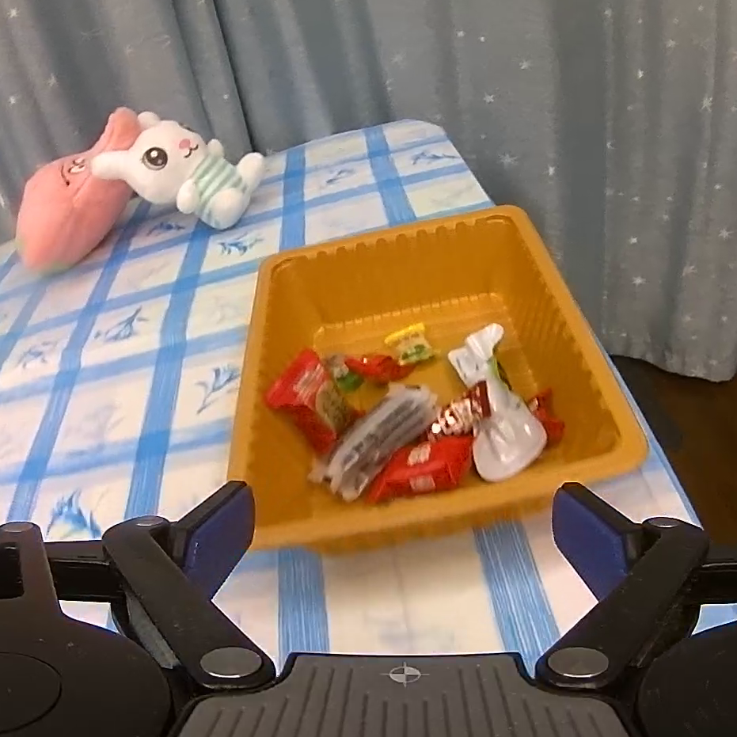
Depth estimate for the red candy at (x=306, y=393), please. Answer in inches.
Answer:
around 14.3 inches
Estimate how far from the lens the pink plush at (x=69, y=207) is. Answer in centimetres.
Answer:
around 61.8 centimetres
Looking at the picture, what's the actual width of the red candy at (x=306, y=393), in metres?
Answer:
around 0.036 metres
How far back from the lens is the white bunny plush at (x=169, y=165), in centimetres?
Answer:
around 60.1 centimetres
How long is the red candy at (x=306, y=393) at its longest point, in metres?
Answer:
around 0.053 metres
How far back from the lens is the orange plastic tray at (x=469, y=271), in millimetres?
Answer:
around 477 millimetres
